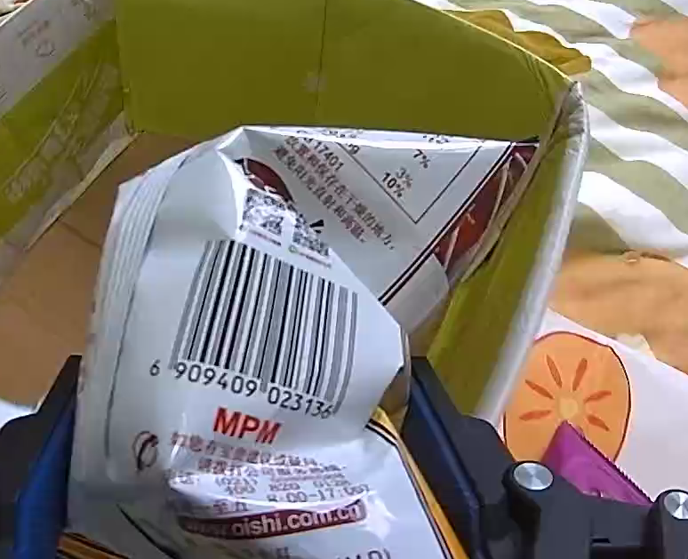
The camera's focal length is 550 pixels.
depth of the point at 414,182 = 11 centimetres.
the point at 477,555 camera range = 7 centimetres.
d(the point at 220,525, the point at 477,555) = 4 centimetres.
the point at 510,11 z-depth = 66 centimetres.
